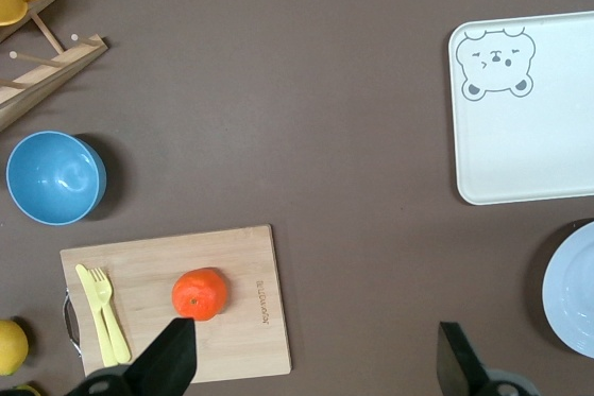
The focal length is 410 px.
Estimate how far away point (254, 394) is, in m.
0.663
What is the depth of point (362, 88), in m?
0.611
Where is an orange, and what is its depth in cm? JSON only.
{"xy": [199, 291], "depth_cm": 57.4}
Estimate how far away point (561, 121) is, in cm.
60.7
